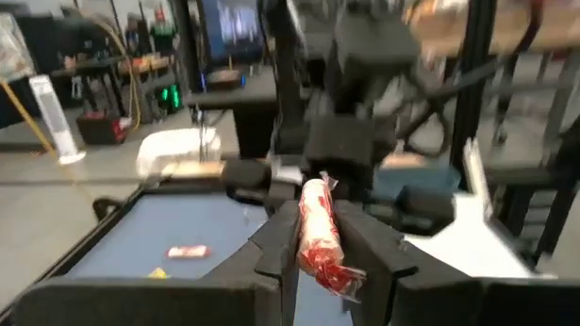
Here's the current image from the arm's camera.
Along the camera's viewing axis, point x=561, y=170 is 2.1 feet out.
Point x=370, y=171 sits 0.7 feet from the camera.
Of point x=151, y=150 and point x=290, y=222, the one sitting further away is point x=151, y=150.
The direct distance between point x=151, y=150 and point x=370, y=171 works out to 5.8 feet.
